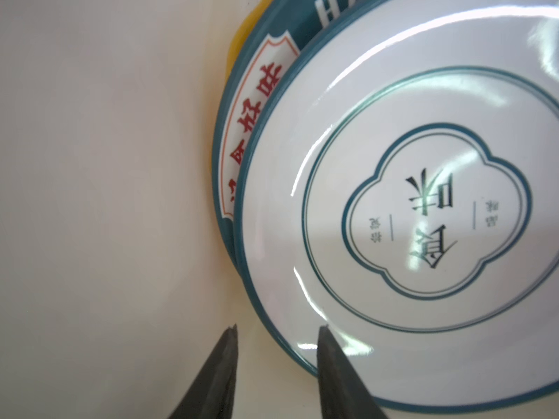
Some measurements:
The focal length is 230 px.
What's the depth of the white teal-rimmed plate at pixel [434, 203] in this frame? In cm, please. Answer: about 12 centimetres
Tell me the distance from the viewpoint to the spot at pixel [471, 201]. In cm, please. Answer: about 12 centimetres
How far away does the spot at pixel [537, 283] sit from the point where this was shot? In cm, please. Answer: about 12 centimetres
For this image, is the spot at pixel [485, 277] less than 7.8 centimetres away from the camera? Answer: no
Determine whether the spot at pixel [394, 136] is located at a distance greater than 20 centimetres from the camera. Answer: no
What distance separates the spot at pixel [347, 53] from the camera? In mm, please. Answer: about 96 millimetres
